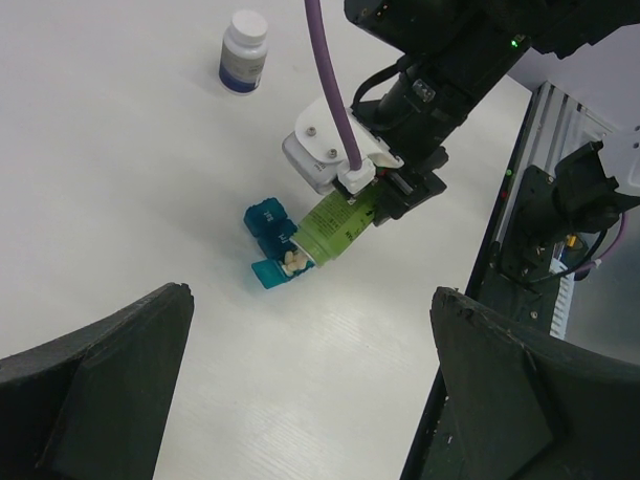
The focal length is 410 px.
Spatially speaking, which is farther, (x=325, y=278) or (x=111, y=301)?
(x=325, y=278)

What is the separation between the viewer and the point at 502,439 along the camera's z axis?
9.2cm

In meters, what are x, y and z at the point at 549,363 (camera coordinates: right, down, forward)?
(0.043, 0.023, 0.077)

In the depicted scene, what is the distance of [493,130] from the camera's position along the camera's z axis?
2.060 feet

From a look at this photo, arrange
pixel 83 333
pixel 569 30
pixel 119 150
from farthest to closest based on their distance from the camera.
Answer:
pixel 119 150 → pixel 569 30 → pixel 83 333

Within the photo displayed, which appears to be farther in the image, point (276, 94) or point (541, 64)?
point (541, 64)

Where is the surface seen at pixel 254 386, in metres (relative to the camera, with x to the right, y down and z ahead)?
(-0.062, 0.137, 0.384)

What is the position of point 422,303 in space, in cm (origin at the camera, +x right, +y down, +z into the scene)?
(11.8, 7.3, 47.4)

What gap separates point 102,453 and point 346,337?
0.355 meters

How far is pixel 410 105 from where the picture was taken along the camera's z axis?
28.8 cm

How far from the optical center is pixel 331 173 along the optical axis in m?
0.253

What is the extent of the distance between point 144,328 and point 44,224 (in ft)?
1.139

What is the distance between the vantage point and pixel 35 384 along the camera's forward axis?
0.218 feet

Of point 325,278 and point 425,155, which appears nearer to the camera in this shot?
point 425,155

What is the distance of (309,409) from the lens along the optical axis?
391 millimetres

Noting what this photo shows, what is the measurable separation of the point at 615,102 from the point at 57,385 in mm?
876

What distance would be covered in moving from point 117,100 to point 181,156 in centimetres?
9.6

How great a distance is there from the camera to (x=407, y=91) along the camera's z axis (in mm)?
282

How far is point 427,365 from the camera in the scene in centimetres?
44.7

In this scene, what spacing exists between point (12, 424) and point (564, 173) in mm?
547

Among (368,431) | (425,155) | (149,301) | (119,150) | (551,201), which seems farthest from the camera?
(551,201)

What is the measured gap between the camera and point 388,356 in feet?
1.431

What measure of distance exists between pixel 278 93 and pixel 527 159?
38.9 cm
